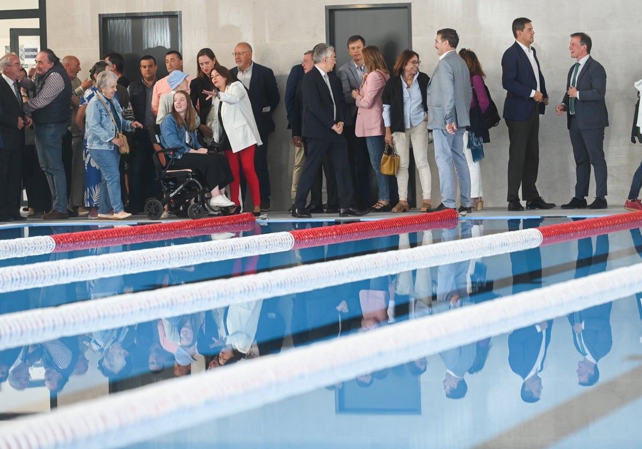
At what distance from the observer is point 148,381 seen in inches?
217

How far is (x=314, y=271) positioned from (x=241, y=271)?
853 millimetres

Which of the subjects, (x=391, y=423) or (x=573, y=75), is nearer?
(x=391, y=423)

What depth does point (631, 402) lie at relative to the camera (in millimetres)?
4967

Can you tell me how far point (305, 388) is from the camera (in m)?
5.24

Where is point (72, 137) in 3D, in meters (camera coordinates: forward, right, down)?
(21.31, -3.19, -1.12)

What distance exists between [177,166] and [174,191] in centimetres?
29

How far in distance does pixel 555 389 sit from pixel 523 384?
0.65ft

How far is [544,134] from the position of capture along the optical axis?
22.6 meters

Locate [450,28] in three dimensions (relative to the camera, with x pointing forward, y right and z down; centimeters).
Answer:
(2253, 175, -267)

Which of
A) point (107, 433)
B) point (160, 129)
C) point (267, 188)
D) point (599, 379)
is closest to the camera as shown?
point (107, 433)

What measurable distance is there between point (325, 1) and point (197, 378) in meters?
18.1

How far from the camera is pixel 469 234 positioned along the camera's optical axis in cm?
1418

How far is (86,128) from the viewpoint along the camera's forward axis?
19.1m

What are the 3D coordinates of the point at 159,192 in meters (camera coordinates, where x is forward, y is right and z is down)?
(22.27, -2.16, -0.43)

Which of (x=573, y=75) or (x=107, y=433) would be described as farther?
(x=573, y=75)

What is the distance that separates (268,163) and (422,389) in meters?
18.1

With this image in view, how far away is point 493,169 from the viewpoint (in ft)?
74.3

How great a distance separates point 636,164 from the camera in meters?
22.4

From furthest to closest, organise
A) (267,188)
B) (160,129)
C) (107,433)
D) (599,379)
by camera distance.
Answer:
(267,188), (160,129), (599,379), (107,433)

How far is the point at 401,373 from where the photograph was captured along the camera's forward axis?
5.59 metres

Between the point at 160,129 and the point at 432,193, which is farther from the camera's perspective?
the point at 432,193

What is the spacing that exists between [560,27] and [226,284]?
14.3 m
